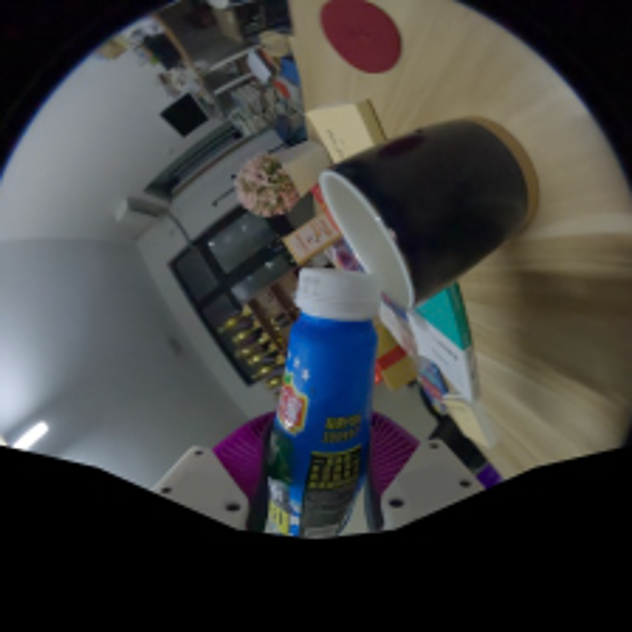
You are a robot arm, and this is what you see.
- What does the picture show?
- A wrist-camera fisheye view shows a gripper with a blue, white-capped bottle next to a large dark cup on a wooden table, in a cluttered room.
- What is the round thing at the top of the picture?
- It is a flat, dark red disc lying on the wooden surface.
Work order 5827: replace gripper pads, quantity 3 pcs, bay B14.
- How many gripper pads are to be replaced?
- The work order calls for 3 pcs.
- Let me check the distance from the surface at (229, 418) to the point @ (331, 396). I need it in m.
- Looks like 3.8 m.
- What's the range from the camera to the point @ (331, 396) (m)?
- The depth is 0.1 m.
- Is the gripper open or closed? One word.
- Closed
